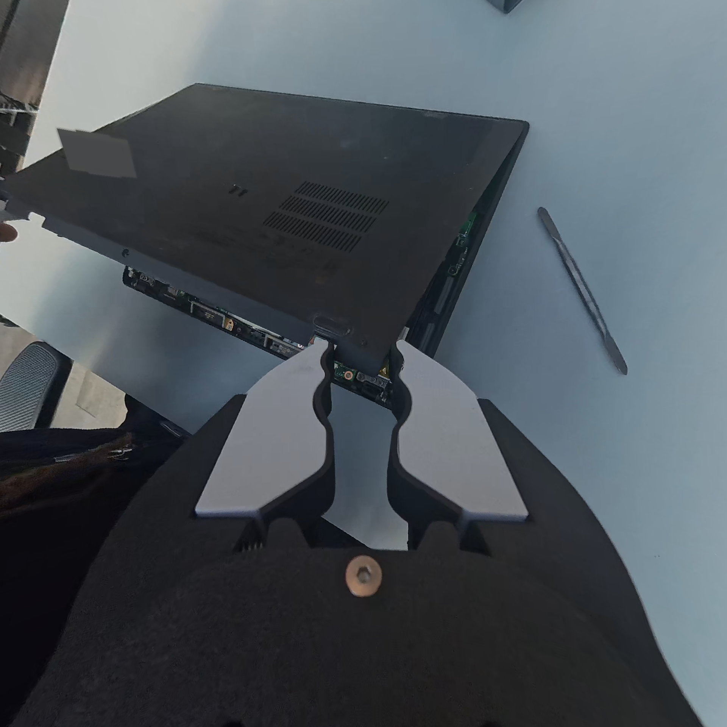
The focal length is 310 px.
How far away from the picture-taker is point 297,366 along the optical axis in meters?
0.107

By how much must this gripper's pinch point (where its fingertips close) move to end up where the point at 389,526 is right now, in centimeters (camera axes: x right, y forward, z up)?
(1.9, 8.2, -12.9)

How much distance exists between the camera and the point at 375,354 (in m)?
0.125

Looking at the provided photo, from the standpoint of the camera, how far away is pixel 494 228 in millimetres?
213

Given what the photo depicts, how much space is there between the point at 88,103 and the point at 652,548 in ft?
2.244

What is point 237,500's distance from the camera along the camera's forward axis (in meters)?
0.064

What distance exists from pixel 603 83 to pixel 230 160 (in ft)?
0.812

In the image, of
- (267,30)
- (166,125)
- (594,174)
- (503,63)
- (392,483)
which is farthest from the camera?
(267,30)

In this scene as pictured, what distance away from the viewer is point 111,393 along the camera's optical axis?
1.401m

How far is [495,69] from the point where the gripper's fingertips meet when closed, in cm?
23.5

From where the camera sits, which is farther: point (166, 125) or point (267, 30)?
point (267, 30)

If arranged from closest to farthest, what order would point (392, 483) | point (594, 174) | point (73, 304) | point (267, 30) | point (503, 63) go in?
point (392, 483) → point (594, 174) → point (503, 63) → point (267, 30) → point (73, 304)

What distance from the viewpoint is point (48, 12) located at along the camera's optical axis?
69.89 inches

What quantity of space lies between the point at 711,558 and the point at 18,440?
483 millimetres

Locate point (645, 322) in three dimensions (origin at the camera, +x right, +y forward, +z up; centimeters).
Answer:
(16.8, 18.2, 2.5)

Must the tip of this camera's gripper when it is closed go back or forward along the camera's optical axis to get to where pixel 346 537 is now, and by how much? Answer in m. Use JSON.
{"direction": "forward", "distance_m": 0.100}

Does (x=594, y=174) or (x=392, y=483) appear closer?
(x=392, y=483)

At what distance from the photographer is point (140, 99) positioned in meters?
0.341

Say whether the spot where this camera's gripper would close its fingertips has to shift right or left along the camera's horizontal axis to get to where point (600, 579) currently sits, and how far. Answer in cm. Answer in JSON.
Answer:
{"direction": "right", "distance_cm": 4.2}

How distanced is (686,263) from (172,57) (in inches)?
19.66

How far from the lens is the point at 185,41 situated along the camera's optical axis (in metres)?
0.323

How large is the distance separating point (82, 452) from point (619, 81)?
0.468m

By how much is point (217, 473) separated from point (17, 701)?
22.4cm

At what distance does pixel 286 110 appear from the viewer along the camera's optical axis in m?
0.238

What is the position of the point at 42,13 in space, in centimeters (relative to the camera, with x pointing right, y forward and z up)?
(-189.0, 179.7, 206.0)

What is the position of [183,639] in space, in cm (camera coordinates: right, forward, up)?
(-2.5, 4.3, -3.8)

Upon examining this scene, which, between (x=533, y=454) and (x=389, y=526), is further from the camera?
(x=389, y=526)
